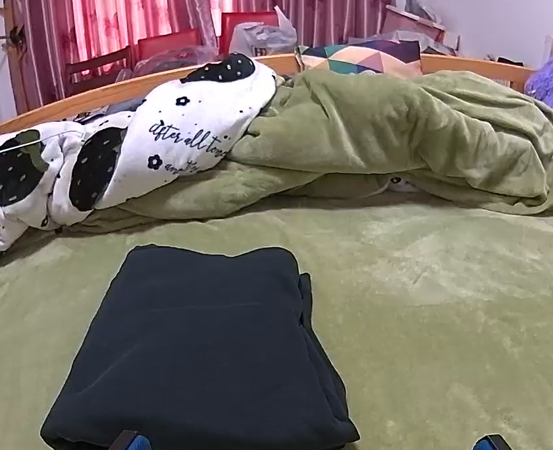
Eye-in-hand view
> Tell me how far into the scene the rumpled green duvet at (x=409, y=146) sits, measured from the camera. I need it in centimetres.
Roughly 68.5 cm
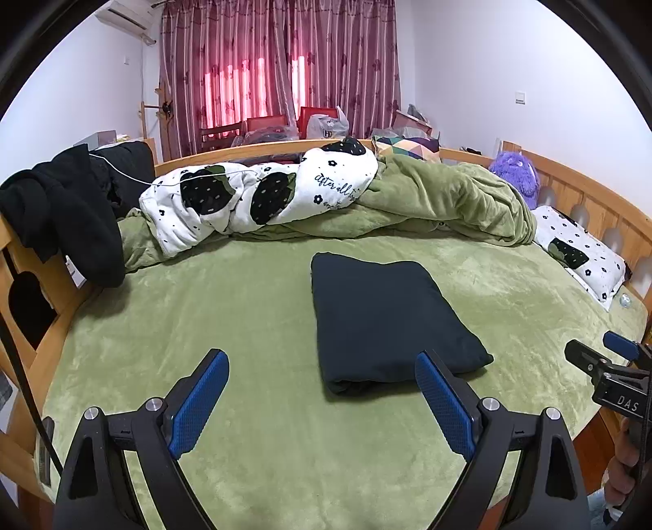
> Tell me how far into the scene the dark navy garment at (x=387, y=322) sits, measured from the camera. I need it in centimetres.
Roughly 38.7 cm
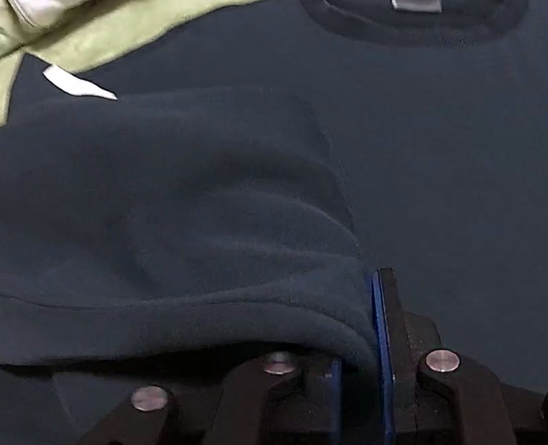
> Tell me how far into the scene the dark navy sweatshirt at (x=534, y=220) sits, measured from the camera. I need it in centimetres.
Roughly 14.9 cm
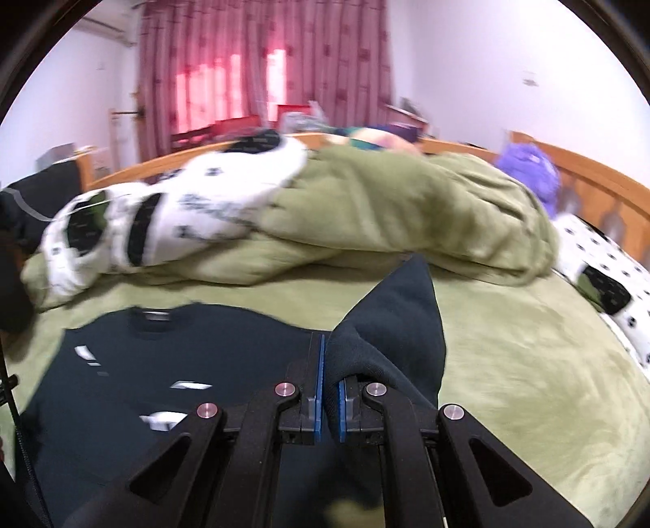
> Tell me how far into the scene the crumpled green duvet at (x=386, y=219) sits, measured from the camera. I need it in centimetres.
Roughly 40.6 cm
